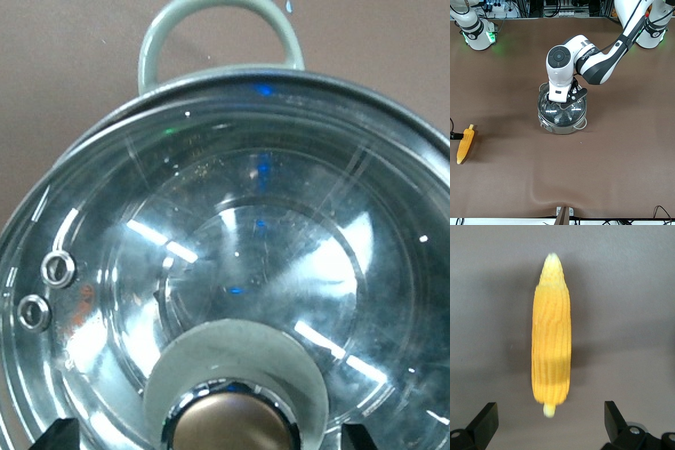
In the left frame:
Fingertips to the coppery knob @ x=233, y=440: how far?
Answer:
38mm
